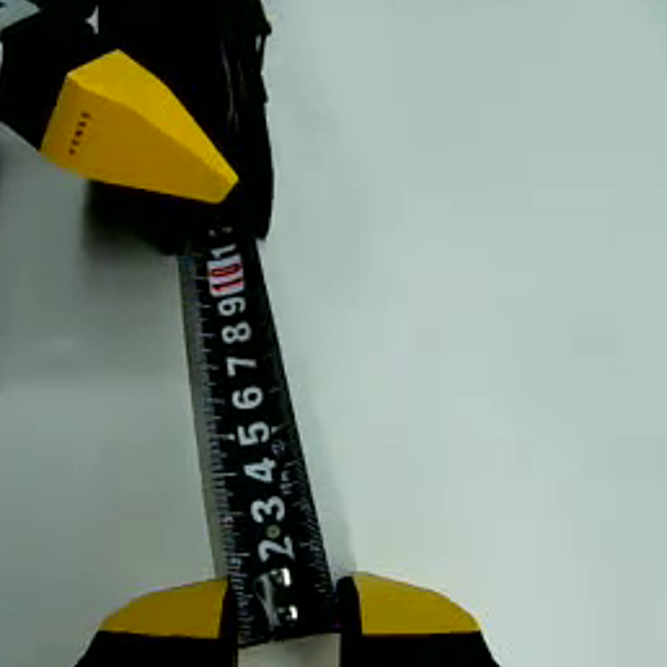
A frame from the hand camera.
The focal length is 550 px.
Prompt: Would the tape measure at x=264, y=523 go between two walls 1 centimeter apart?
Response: no

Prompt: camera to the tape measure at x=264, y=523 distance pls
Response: 11.0 centimeters

